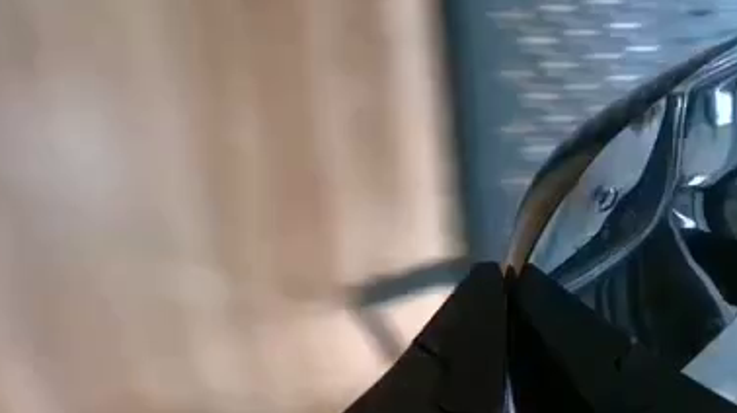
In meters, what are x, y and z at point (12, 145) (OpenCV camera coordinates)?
(-0.142, -0.025, 0.275)

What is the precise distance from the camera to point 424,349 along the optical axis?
0.242 feet

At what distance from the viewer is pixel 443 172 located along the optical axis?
0.356m

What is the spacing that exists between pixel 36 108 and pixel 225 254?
0.104m

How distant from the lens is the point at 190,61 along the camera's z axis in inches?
11.32

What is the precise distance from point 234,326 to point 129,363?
51 millimetres

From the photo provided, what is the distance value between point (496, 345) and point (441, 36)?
0.276 meters

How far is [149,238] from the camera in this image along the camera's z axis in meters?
0.308

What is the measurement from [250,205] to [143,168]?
0.170 ft

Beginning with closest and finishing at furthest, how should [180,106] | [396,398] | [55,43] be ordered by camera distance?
[396,398], [55,43], [180,106]

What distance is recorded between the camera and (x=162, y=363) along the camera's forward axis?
13.09 inches

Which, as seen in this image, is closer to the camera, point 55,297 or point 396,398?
point 396,398

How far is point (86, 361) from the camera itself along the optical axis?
31.8cm

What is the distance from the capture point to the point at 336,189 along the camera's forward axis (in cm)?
33.6

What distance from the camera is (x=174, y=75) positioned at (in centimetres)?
28.7

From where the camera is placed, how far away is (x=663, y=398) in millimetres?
59

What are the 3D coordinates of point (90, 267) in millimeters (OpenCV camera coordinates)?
(-123, 27, 303)

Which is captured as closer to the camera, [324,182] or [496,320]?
[496,320]

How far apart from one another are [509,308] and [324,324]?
0.926 ft

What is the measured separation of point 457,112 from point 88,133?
17.9 cm

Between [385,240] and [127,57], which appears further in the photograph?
[385,240]

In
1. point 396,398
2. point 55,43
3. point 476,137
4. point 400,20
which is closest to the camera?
point 396,398

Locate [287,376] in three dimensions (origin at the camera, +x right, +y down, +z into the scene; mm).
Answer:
(-43, 94, 364)
